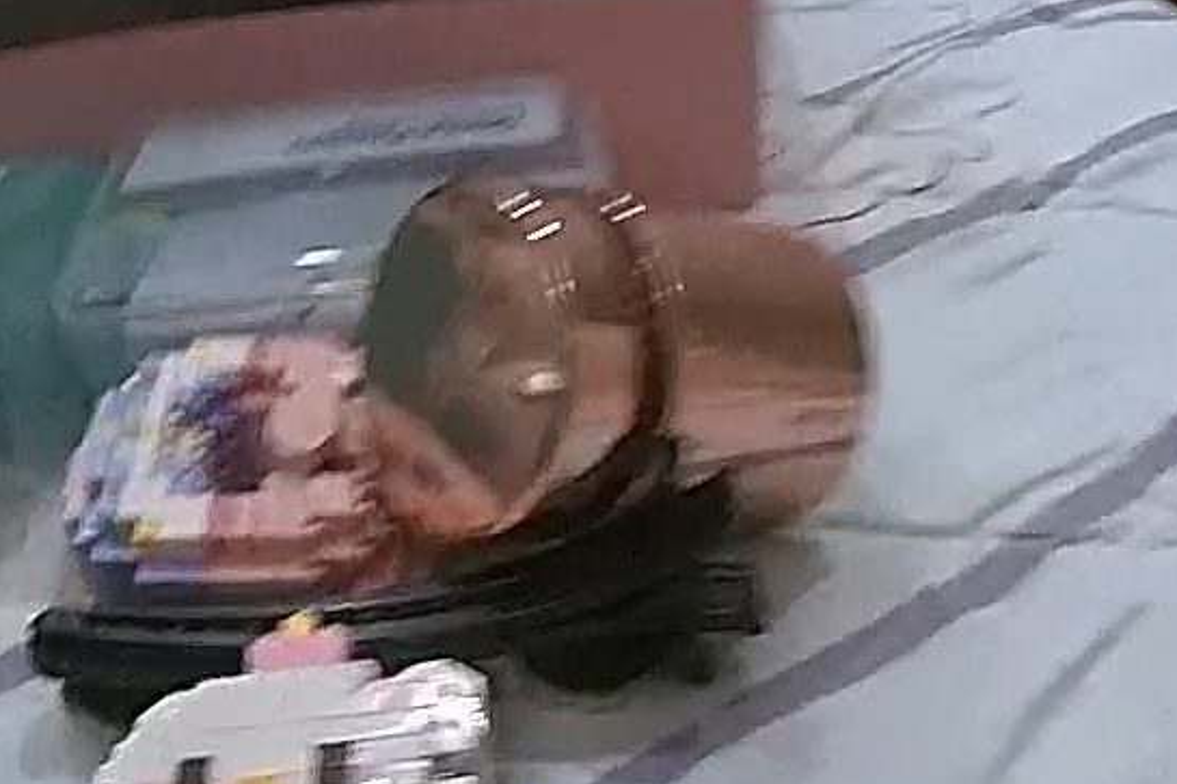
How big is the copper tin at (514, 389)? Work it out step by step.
Physical size ≈ 3.9 cm
Edges: (486, 179), (531, 513)
Size in the image = sqrt((531 - 486)^2 + (513 - 179)^2) = 337 px
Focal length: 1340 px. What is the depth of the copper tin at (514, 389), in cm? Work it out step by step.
Distance = focal length * physical size / size in the image = 1340 * 3.9 / 337 = 15.5 cm
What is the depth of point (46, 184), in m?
0.199
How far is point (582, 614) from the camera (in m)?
0.159
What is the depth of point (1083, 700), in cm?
16.2
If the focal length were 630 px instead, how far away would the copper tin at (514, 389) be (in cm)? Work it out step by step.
Distance = focal length * physical size / size in the image = 630 * 3.9 / 337 = 7.3 cm
